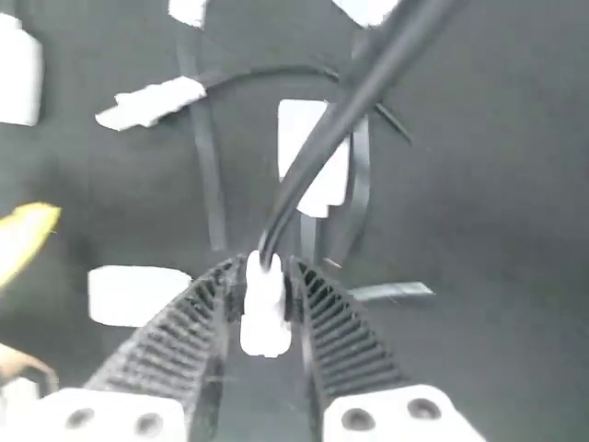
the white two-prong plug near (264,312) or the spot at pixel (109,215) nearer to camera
white two-prong plug near (264,312)
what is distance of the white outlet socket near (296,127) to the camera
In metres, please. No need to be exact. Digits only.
0.23
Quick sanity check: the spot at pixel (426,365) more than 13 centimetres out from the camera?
yes
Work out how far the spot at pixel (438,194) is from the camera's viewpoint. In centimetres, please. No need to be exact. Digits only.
24
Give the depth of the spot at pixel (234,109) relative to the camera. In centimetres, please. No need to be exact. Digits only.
24
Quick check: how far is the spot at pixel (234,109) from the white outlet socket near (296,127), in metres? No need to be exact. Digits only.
0.04
